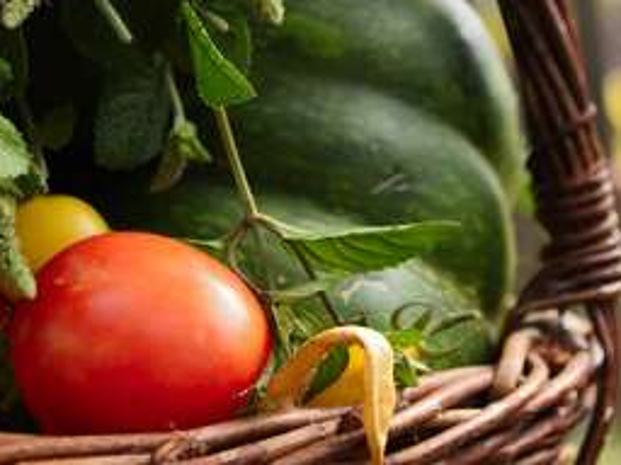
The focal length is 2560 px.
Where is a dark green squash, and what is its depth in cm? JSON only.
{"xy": [374, 127], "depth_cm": 89.8}
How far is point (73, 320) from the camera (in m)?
0.72
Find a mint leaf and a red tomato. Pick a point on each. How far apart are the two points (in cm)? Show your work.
Mint leaf: pixel (367, 243), depth ≈ 76.5 cm
Red tomato: pixel (137, 337), depth ≈ 72.0 cm
Difference across the image ≈ 6.9 cm
Depth difference = 76.5 − 72.0 = 4.5 cm
Straight-line distance = √(difference across the image² + depth difference²) = √(6.9² + 4.5²) = 8.2 cm
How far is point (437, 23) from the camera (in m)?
0.93
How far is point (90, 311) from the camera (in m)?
0.72
